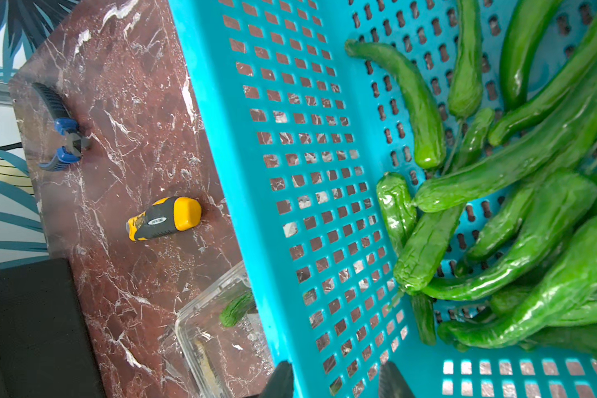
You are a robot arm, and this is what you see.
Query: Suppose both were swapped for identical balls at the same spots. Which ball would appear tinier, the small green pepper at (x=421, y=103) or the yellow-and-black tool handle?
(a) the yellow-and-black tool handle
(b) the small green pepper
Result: a
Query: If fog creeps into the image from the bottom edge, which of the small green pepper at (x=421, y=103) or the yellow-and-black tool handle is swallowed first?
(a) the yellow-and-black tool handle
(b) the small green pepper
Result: a
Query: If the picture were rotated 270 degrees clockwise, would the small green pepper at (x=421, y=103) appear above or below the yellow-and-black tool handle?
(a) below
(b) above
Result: b
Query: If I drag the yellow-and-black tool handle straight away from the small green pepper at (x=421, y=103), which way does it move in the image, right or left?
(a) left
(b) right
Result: a
